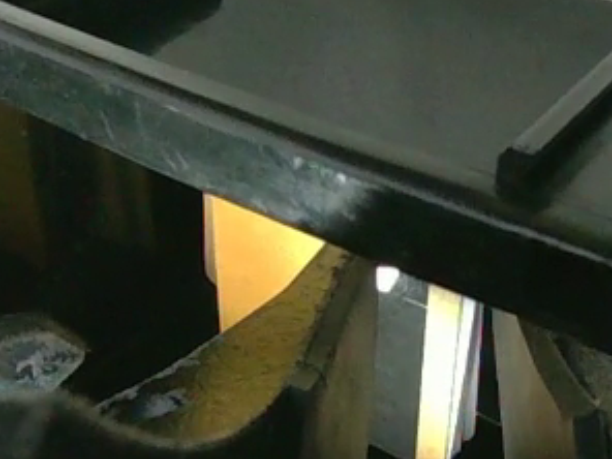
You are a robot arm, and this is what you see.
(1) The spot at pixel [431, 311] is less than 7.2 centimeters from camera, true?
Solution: no
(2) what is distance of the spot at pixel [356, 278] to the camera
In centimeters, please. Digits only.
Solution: 11.6
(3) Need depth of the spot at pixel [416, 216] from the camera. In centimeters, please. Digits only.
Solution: 7.6
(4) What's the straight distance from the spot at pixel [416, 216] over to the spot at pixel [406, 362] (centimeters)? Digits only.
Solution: 8.6
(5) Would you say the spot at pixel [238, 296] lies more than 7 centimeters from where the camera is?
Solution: yes
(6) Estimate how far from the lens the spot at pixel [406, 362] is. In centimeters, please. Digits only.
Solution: 15.8
